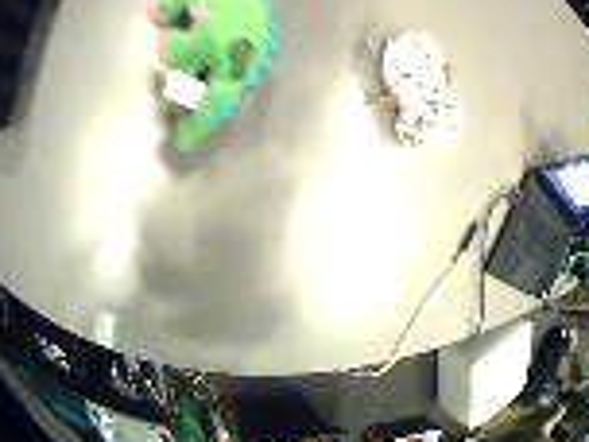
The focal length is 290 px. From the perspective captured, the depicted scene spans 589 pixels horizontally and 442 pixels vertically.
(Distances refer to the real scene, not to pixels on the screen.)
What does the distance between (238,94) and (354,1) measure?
21.0cm

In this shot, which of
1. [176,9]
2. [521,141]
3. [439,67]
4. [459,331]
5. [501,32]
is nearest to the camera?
[176,9]

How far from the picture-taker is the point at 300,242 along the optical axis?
42.0cm

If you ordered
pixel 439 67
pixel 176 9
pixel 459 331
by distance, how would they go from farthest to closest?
pixel 459 331
pixel 439 67
pixel 176 9

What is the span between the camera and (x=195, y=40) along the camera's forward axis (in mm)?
251

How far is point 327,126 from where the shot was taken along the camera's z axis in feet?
1.236

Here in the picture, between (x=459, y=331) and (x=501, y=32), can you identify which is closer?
(x=501, y=32)

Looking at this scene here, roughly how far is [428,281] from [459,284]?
0.285 feet

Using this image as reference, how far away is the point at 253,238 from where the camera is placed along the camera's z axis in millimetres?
403

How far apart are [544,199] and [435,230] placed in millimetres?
347

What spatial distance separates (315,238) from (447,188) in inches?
9.39

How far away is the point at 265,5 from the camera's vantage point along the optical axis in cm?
26.8

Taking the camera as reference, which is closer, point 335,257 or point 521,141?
point 335,257

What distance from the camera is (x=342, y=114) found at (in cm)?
37.6

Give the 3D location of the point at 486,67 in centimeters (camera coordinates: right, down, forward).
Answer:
(34.9, -26.7, 41.0)

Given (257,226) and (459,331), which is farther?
(459,331)

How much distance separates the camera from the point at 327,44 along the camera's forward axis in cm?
33.9

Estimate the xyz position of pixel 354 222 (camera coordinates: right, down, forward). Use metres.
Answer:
(0.083, 0.004, 0.433)

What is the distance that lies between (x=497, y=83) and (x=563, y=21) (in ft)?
1.394

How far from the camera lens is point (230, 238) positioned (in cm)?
39.5

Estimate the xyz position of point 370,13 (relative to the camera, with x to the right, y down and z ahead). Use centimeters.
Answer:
(8.7, -28.3, 33.2)

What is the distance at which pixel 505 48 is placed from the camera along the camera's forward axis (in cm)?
40.7

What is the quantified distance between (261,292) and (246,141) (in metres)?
0.196
